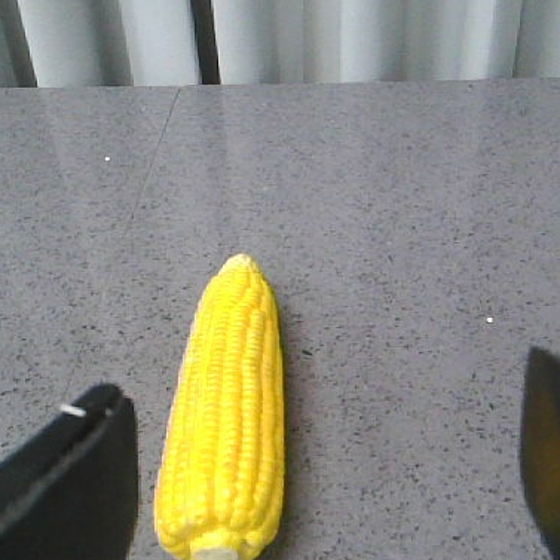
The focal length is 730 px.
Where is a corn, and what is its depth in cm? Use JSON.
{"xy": [225, 412], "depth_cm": 30.4}
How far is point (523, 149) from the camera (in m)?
0.577
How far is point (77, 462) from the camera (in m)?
0.091
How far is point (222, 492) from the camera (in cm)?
27.6
